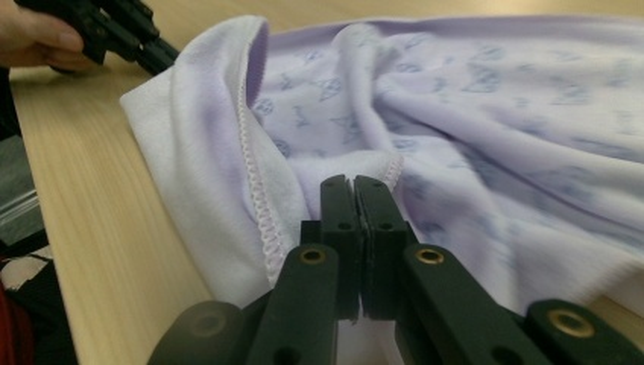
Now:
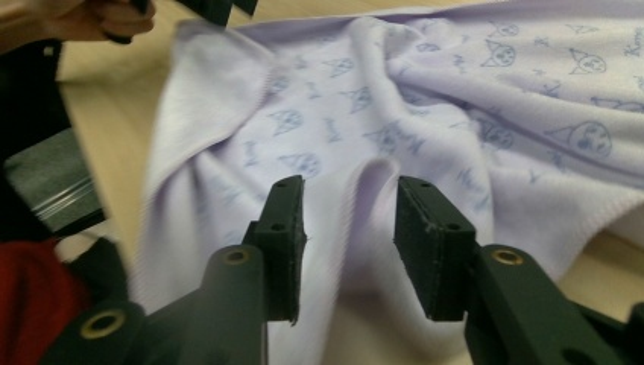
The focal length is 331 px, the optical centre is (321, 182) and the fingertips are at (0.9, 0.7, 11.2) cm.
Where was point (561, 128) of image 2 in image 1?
[545, 171]
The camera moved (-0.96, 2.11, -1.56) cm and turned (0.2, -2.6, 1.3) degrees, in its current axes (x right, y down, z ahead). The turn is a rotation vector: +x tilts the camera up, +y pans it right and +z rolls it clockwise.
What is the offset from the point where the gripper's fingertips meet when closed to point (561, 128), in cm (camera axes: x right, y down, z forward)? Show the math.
In image 1: (545, 171)
Lens distortion: small
Without the rotation = (545, 171) rotated by (-0.2, 2.6, -1.3) degrees = (567, 166)
Parallax in y = 166 - 128 = 38 px
Pixels from centre = 166 - 182 = -16 px
Depth = (focal length · move down - pixels from centre · move ahead) / parallax = (331 · 2.11 - (-16) · (-1.56)) / 38 = (698.41 - 24.96) / 38 = 673.45 / 38 = 17.7 cm
Right of the camera ≈ 13.0 cm
Down from the camera ≈ -2.9 cm
Offset = (right, down, depth) - fingertips = (13.0, -2.9, 17.7) - (0.9, 0.7, 11.2) = (12.1, -3.6, 6.5) cm
Between the fingers? no
